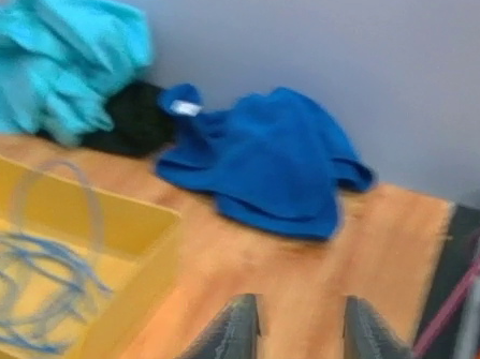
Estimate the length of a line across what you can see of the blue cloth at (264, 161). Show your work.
Physical size ~ 21.1 cm
Edge pixels: (161, 155), (368, 168)
Size in pixels = sqrt((368 - 161)**2 + (168 - 155)**2) = 207 px
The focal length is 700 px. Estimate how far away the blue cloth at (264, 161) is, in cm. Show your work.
Depth = focal length * physical size / size in pixels = 700 * 21.1 / 207 = 71.4 cm
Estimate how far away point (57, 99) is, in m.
0.71
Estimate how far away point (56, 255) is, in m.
0.57
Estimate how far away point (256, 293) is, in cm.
57.4
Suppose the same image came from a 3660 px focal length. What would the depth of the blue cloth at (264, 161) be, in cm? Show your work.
Depth = focal length * physical size / size in pixels = 3660 * 21.1 / 207 = 373.1 cm
